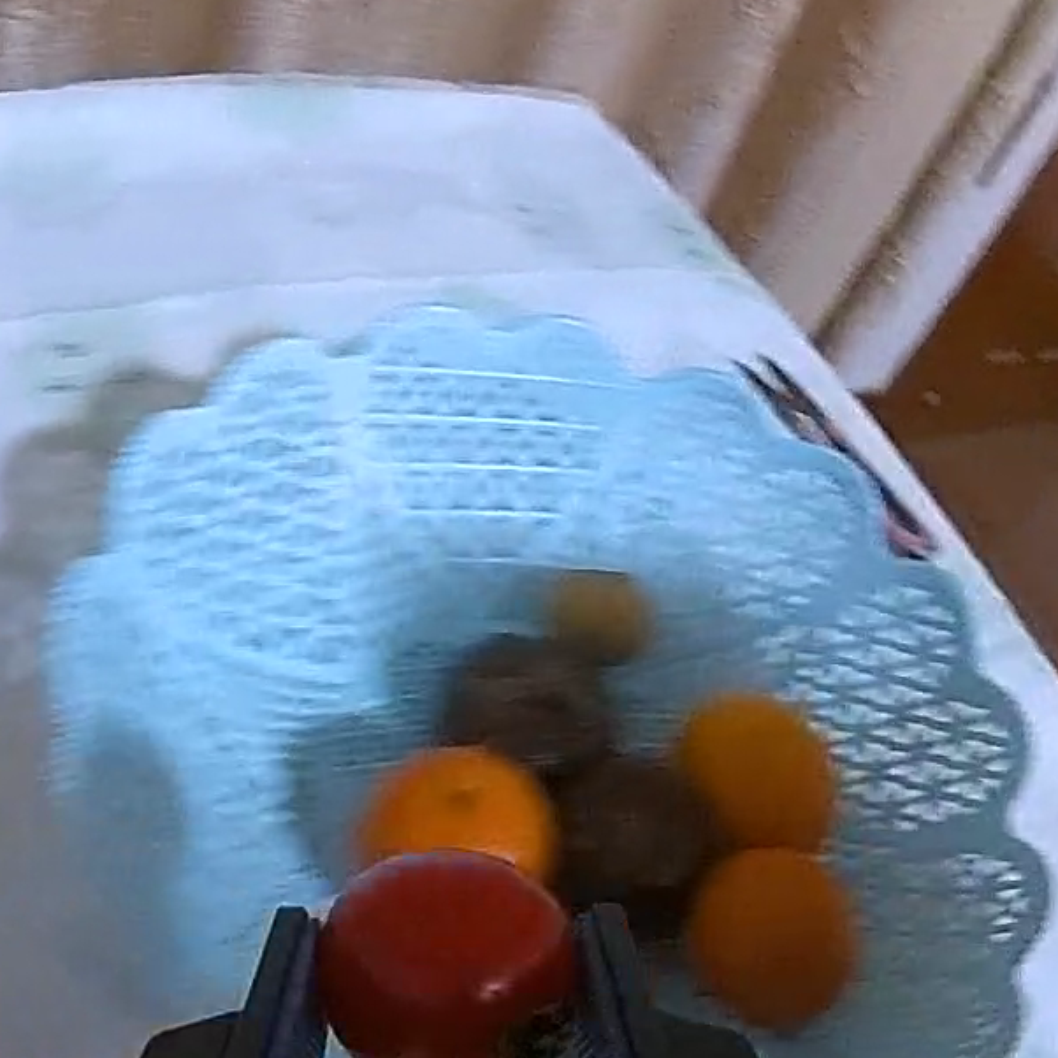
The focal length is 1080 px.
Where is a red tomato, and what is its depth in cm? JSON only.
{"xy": [443, 965], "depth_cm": 11.0}
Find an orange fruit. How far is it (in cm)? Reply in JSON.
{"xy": [775, 934], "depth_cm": 20.4}
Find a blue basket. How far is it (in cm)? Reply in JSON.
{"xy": [327, 529], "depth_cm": 25.5}
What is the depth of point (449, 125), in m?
0.42
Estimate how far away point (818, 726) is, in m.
0.27
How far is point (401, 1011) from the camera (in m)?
0.11
